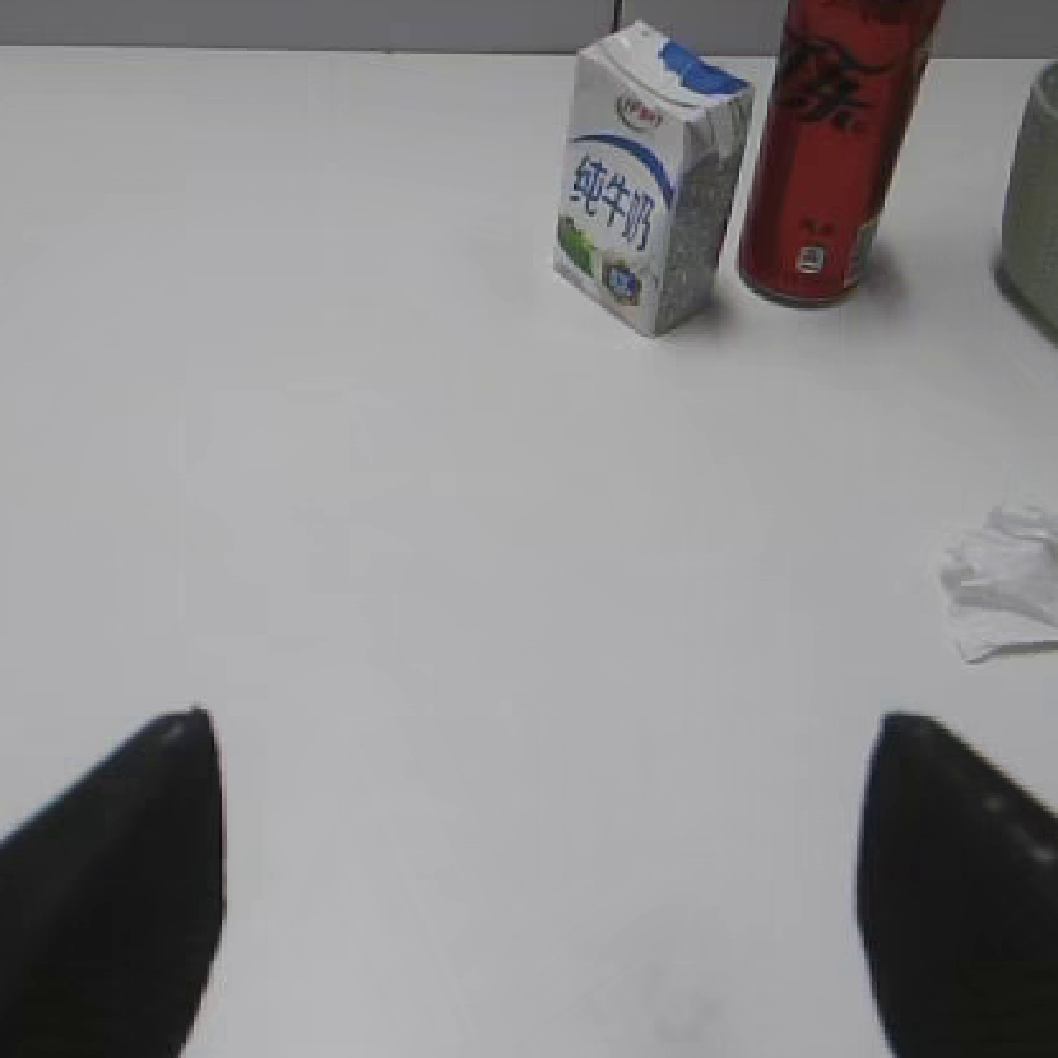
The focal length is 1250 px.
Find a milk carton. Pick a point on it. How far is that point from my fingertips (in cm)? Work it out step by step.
Where the fingertips would meet: at (536, 801), depth ≈ 12.0 cm
Milk carton: at (656, 118), depth ≈ 44.8 cm
Ahead = object depth - fingertip depth = 44.8 - 12.0 = 32.8 cm
Right of the fingertips ≈ 4.9 cm
Down from the fingertips ≈ -15.7 cm
Straight-line distance = √(ahead² + right² + down²) = √(32.8² + 4.9² + (-15.7)²) = 36.7 cm
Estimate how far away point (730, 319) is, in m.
0.53
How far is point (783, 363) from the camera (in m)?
0.51
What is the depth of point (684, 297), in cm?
51.0
